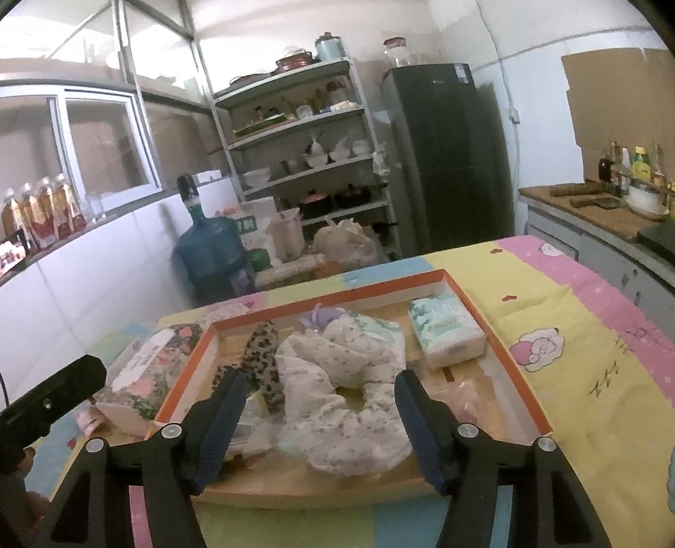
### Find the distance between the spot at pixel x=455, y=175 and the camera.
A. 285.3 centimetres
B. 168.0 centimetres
B. 168.0 centimetres

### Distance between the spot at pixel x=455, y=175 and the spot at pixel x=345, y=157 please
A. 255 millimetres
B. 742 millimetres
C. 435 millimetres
B. 742 millimetres

